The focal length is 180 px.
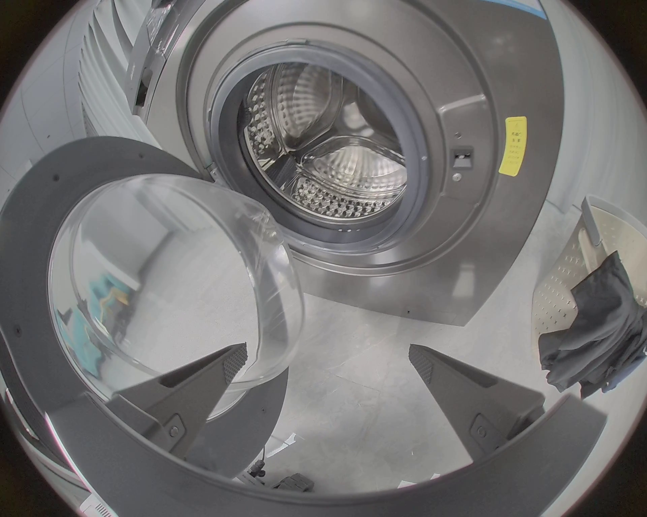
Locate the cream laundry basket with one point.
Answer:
[562, 297]

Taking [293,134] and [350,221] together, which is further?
[293,134]

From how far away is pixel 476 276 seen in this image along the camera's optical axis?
0.21 meters

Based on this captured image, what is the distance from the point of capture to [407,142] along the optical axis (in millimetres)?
132

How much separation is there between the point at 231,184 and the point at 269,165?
222 mm

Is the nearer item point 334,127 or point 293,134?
point 334,127

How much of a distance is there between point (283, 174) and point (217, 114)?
0.30 metres

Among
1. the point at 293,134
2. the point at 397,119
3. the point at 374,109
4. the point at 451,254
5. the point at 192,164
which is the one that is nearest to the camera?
the point at 397,119

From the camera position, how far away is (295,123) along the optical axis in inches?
16.90

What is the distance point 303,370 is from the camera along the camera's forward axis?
1.634ft

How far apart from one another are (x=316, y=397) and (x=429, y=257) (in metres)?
0.48

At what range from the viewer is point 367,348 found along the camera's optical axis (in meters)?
0.47

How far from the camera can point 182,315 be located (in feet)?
3.14

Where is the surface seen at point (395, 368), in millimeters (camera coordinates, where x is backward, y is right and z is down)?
(-404, 191, 295)

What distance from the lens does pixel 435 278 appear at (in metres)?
0.26

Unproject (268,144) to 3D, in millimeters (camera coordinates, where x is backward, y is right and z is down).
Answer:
(-459, -166, -342)

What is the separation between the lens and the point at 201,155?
0.25 metres

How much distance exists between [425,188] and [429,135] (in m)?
0.06
